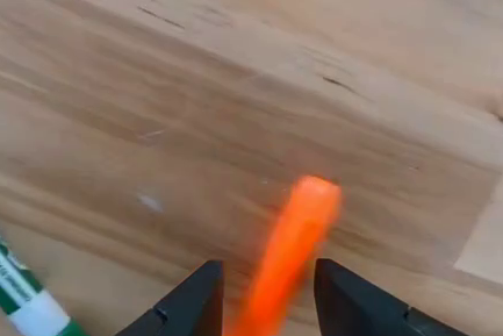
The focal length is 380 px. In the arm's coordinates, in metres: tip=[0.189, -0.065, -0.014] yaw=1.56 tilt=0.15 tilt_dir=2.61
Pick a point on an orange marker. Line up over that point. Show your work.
Orange marker: pixel (279, 273)
Spot straight below the gripper: (271, 270)
Gap right in the picture: about 0.002 m
Gap up in the picture: about -0.001 m
Picture right, in the arm's axes = (cos(yaw), sin(yaw)) = (cos(1.56), sin(1.56)) = (0.011, 1.000)
Picture up, in the arm's axes = (-sin(yaw), cos(yaw)) = (-1.000, 0.011)
Move = gap right * picture right + gap up * picture up = 0.002 * (0.011, 1.000) + (-0.001) * (-1.000, 0.011) = (0.001, 0.002) m
New position = tip + move = (0.189, -0.065) + (0.001, 0.002) = (0.190, -0.063) m
Length of the move = sqrt(0.001^2 + 0.002^2) = 0.002 m
Lined up already (within 0.02 m)? 0.002 < 0.02, so yes
